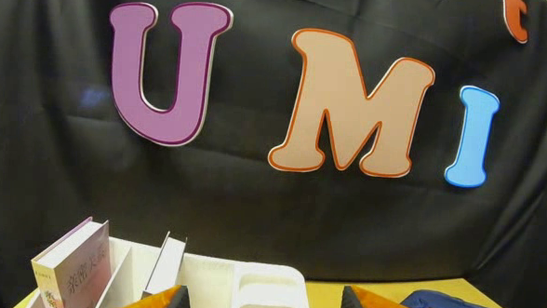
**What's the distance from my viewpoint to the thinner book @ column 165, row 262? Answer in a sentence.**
Seen from the camera, the thinner book @ column 165, row 262 lies at a depth of 0.317 m.

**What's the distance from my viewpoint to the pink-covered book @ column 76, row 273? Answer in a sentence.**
Seen from the camera, the pink-covered book @ column 76, row 273 lies at a depth of 0.262 m.

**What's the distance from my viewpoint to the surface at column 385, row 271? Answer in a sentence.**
Seen from the camera, the surface at column 385, row 271 lies at a depth of 0.700 m.

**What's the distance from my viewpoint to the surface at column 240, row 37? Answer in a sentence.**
Seen from the camera, the surface at column 240, row 37 lies at a depth of 0.501 m.

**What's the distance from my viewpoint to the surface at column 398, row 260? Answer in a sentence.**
Seen from the camera, the surface at column 398, row 260 lies at a depth of 0.694 m.

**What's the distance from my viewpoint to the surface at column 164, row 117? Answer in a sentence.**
Seen from the camera, the surface at column 164, row 117 lies at a depth of 0.532 m.

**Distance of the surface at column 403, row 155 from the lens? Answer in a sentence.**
Judging by eye, the surface at column 403, row 155 is 0.607 m from the camera.

